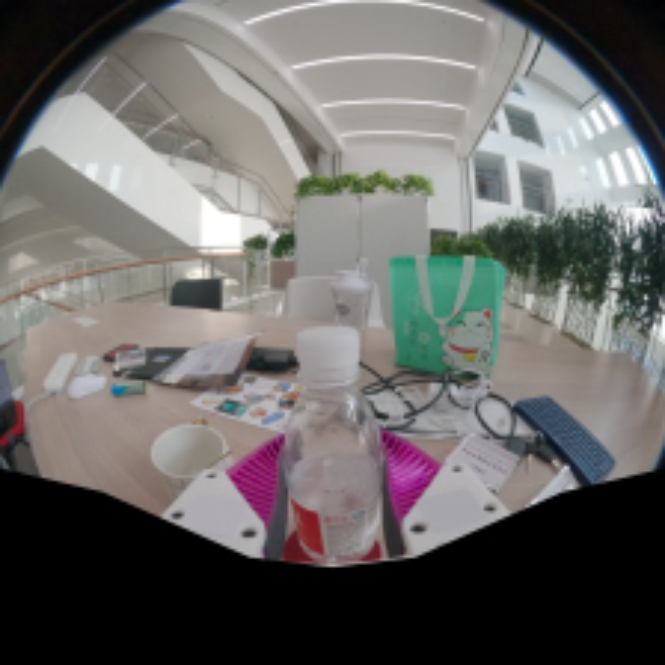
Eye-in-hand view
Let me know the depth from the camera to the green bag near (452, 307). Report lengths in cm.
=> Roughly 47.9 cm.
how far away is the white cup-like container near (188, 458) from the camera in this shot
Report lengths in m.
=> It's about 0.225 m away.
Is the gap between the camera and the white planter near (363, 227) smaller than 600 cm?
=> Yes
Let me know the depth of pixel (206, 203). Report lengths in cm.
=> Around 406.2 cm.
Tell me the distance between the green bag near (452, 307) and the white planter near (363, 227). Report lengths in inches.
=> Around 97.7 in, point to point.
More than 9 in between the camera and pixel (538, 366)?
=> Yes
